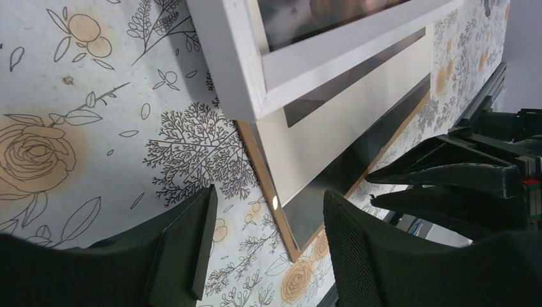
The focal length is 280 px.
Input: Along the camera's depth axis, how much farther is the spot at pixel (519, 71) than the spot at pixel (54, 205)? Reply in plain English.
Output: The spot at pixel (519, 71) sits 0.669 m further back.
Input: depth from camera for the spot at pixel (130, 243)
Reply in plain English.
Output: Its depth is about 0.072 m.
Input: Distance between the spot at pixel (519, 71) and the spot at pixel (390, 219) please
Reply in plain English.
Output: It comes to 0.752 m.
Input: distance camera the spot at pixel (284, 208)
Reply in plain English.
Output: 0.200 m, roughly.
Input: how far behind the spot at pixel (76, 93), depth-wise, is the spot at pixel (390, 219)? Reply in plain English.
Output: Roughly 0.265 m.
Input: does the spot at pixel (174, 50) sit further than 0.2 m away from the lens
Return a boolean.
Output: False
